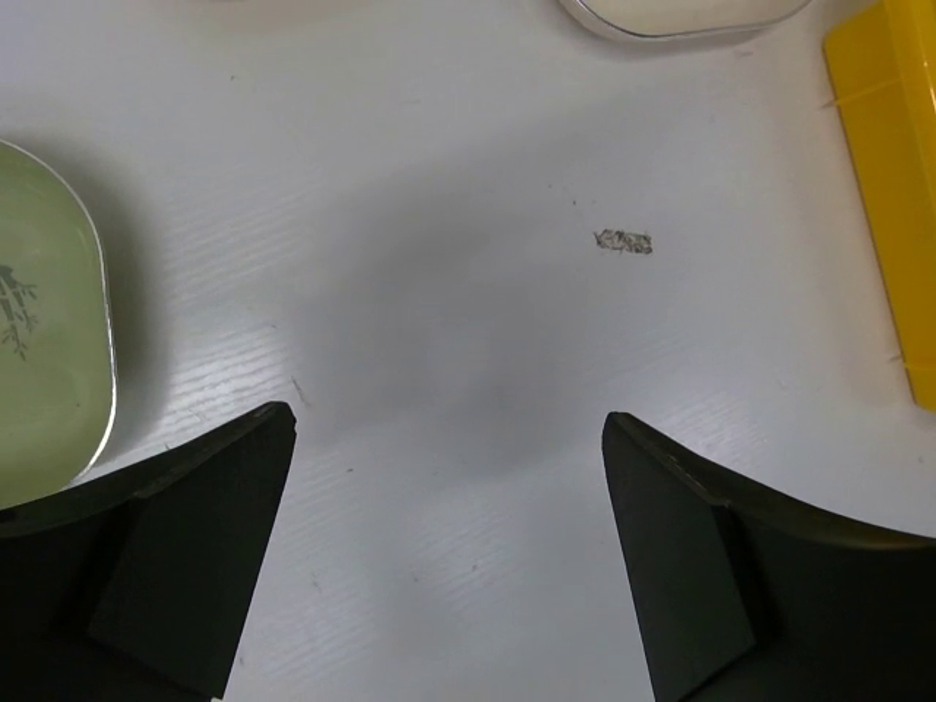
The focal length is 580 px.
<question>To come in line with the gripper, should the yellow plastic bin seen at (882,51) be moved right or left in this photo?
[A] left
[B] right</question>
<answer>[A] left</answer>
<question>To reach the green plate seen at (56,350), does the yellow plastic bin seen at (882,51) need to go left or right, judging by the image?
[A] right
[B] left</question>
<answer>[B] left</answer>
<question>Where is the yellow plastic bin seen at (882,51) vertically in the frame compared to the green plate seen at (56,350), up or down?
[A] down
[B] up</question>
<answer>[B] up</answer>
